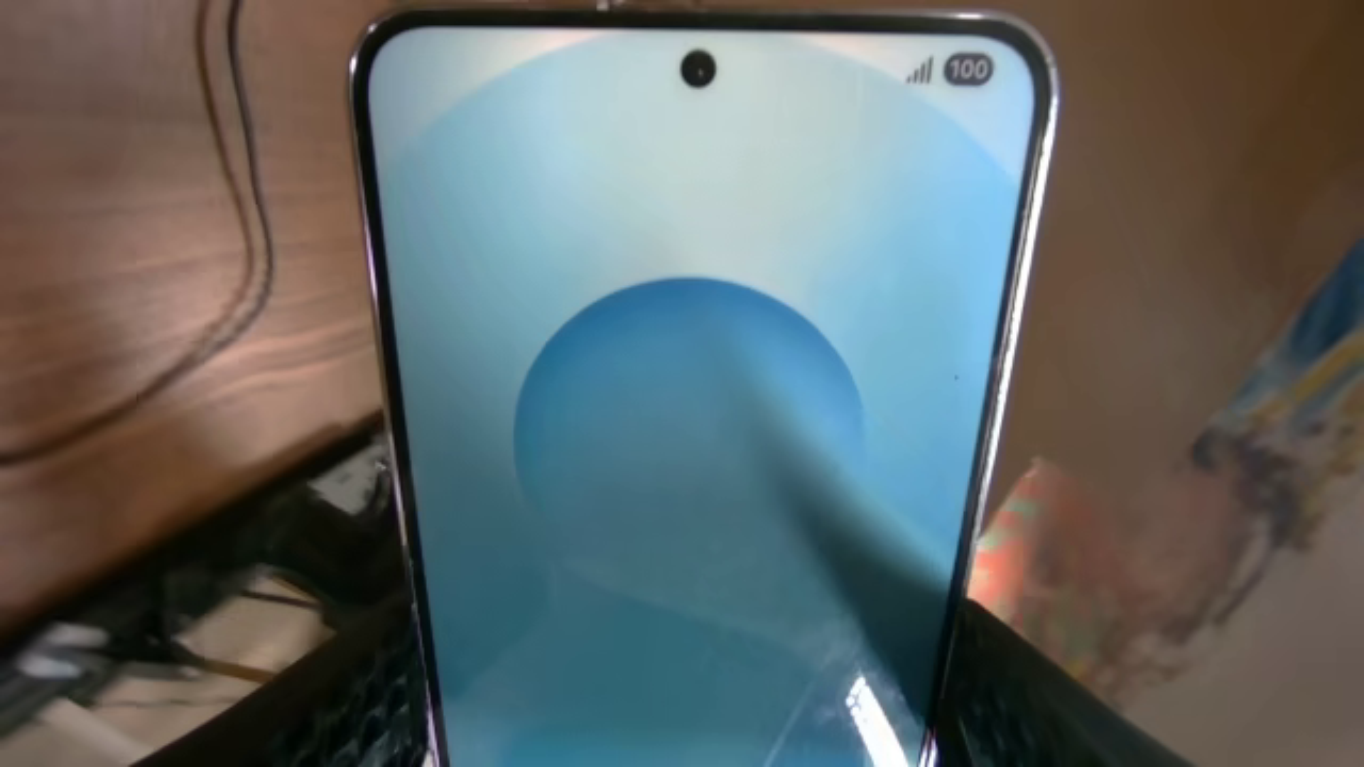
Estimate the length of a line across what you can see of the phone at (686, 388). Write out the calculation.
Actual size ≈ 7.2 cm
Opposite edges: (386, 388), (1002, 388)
Size in pixels = 1002 - 386 = 616 px
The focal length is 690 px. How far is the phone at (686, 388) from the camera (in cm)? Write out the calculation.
Distance from the camera = focal length · actual size / size in pixels = 690 · 7.2 / 616 = 8.1 cm
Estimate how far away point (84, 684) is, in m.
0.409
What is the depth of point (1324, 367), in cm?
193.3
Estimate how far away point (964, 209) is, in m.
0.075
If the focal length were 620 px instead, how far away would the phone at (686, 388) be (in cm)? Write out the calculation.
Distance from the camera = focal length · actual size / size in pixels = 620 · 7.2 / 616 = 7.2 cm
